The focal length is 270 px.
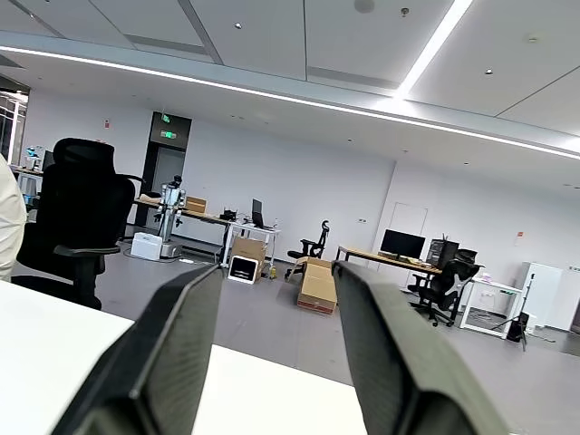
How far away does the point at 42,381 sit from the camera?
31.5 cm

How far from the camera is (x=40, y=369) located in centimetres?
33.2

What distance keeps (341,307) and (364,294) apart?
0.023 metres

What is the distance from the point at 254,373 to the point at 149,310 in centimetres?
37.3

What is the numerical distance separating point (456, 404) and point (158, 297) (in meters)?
0.070

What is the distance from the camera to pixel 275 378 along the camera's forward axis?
1.300 ft

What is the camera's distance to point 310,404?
360 millimetres

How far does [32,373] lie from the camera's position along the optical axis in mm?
322

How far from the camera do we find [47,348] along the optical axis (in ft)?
1.215

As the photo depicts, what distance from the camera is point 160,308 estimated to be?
67mm

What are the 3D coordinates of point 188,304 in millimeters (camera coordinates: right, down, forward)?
(-25, 17, 71)

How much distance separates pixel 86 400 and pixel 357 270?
7.2 centimetres

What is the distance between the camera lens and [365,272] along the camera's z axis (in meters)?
0.085

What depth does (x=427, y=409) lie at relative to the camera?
5.6 cm

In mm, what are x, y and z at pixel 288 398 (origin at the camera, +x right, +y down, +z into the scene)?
(1, 211, 363)

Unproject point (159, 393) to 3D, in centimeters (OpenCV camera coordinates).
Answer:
(-2.6, 3.1, 5.5)

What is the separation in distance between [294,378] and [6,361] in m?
0.370

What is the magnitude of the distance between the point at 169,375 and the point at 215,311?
3.2cm
